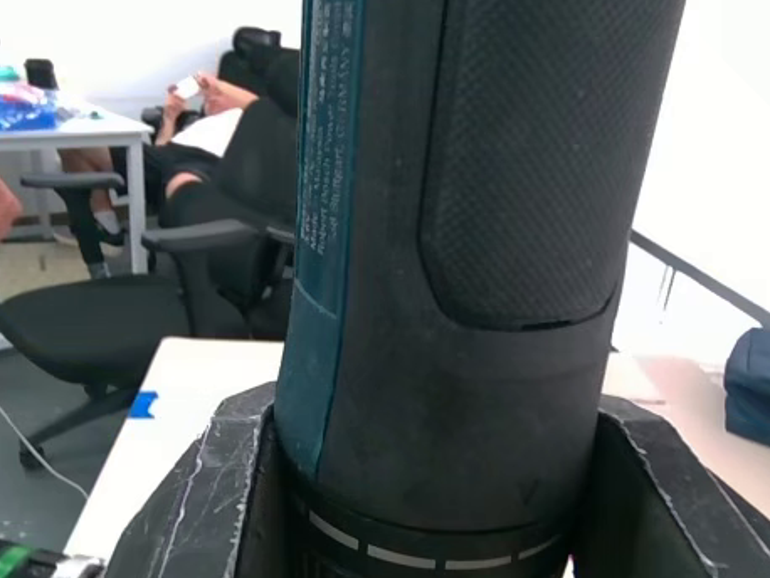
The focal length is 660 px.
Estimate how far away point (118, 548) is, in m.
0.06
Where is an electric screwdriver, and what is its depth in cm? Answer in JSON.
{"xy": [486, 64], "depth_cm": 5.5}
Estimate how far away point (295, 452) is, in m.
0.07
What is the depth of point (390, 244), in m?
0.06
